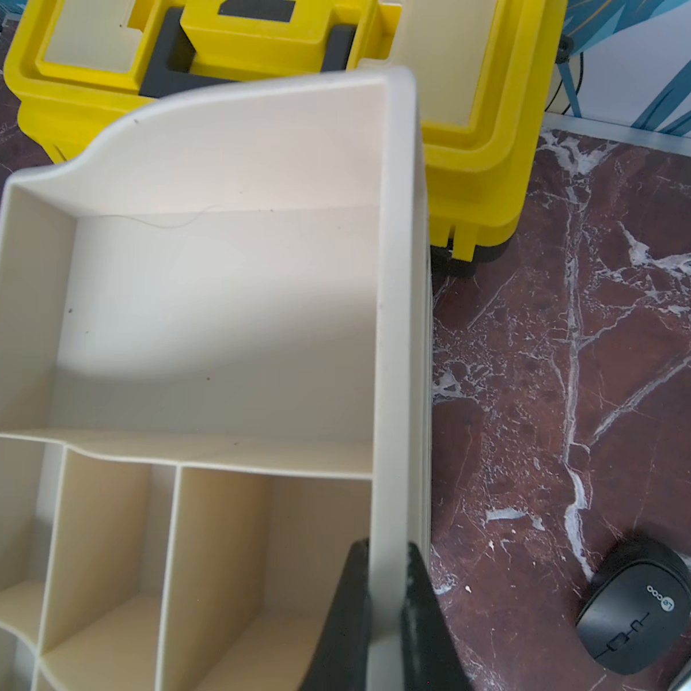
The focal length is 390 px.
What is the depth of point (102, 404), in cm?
16.3
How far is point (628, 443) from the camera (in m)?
0.337
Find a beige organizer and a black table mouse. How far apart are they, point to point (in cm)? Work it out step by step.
Beige organizer: pixel (135, 404), depth ≈ 16.0 cm
Black table mouse: pixel (634, 617), depth ≈ 29.5 cm
Difference in the image plane ≈ 34.1 cm
Depth difference = 29.5 - 16.0 = 13.5 cm
Total distance = √(difference in the image plane² + depth difference²) = √(34.1² + 13.5²) = 36.7 cm
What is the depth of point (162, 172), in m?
0.142
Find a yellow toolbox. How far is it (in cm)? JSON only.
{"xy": [100, 56], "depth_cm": 25.1}
